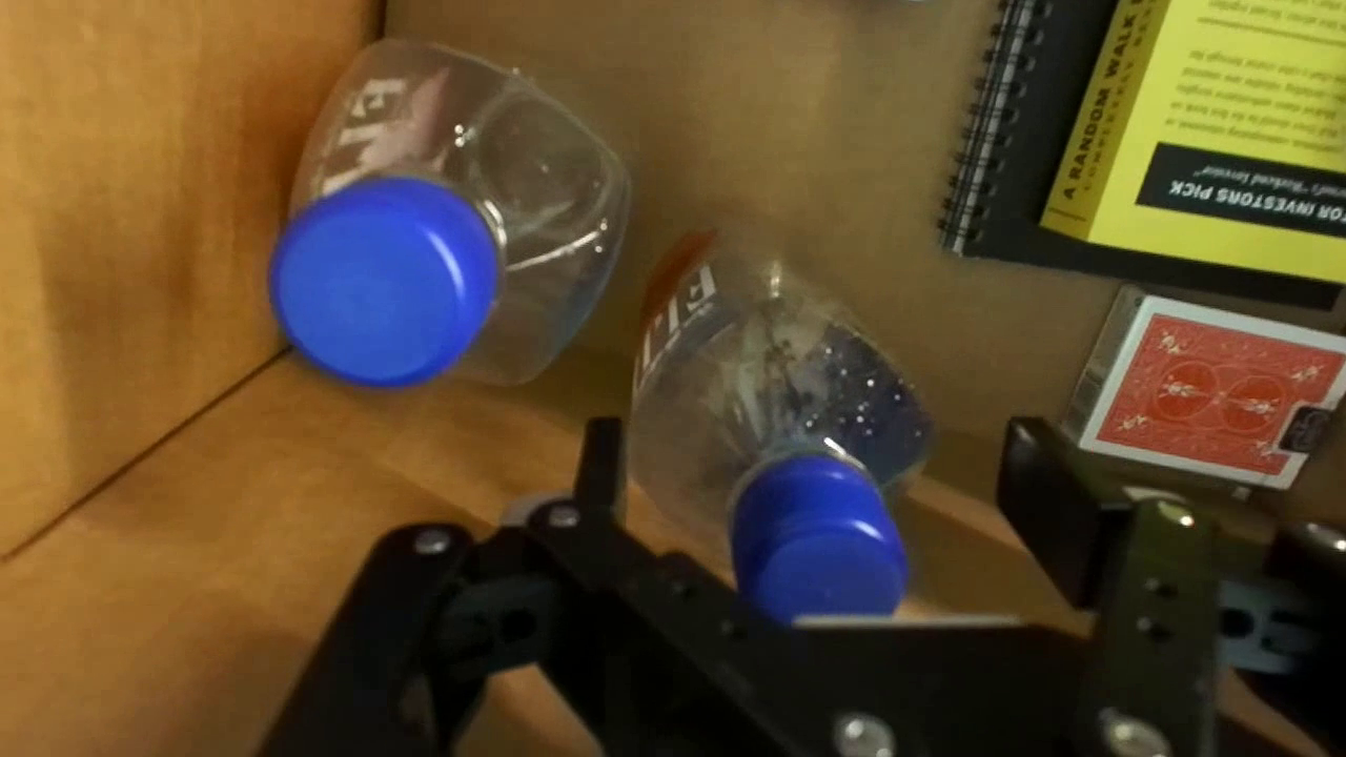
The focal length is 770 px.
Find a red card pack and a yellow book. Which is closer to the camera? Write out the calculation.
Red card pack: pixel (1220, 390), depth: about 29.6 cm
Yellow book: pixel (1220, 148), depth: about 24.0 cm
Comparison: 24.0 < 29.6
Closer: yellow book
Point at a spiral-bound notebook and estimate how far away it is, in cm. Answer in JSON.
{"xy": [1010, 211], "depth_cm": 27.7}
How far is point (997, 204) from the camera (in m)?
0.276
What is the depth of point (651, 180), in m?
0.281
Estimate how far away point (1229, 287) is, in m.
0.282
